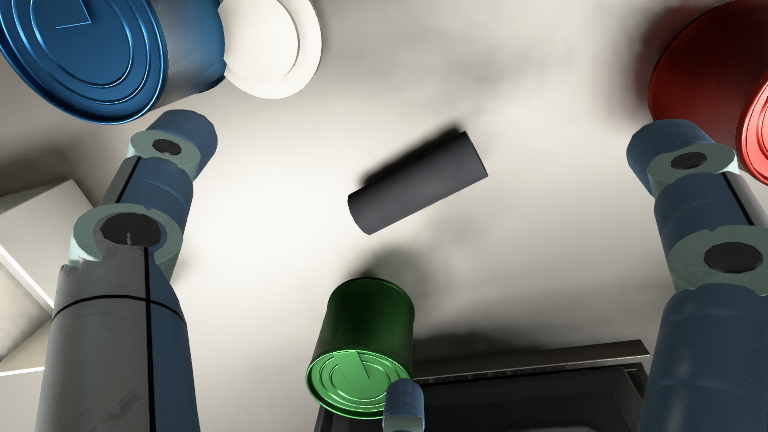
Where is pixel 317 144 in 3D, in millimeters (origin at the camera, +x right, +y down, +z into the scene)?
(-36, -39, 200)

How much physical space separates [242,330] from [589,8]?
29.1 cm

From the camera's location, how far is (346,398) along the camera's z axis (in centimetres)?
22.0

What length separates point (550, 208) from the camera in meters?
0.208

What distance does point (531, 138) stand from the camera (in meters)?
0.189

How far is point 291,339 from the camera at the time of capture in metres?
0.280

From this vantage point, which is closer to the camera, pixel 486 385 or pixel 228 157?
pixel 228 157

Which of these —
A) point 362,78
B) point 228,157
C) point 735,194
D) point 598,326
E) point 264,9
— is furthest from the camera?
point 598,326

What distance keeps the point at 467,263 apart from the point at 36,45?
8.78 inches

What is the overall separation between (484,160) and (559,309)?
121mm

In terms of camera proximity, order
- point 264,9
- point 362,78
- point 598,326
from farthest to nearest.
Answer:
point 598,326 > point 362,78 > point 264,9

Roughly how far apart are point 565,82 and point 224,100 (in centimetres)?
17.1

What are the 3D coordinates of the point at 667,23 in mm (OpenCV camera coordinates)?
(123, -84, 160)

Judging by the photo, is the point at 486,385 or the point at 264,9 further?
the point at 486,385

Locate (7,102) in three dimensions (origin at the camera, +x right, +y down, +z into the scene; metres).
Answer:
(-0.209, -0.063, 0.203)

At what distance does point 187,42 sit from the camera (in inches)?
5.48

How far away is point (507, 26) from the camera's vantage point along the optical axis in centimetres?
16.5

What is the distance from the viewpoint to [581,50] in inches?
6.59

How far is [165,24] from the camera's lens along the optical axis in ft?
0.416

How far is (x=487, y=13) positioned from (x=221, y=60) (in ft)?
0.402

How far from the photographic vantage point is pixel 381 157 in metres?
0.201

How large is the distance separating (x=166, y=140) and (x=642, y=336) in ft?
0.974

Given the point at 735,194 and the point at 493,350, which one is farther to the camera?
the point at 493,350
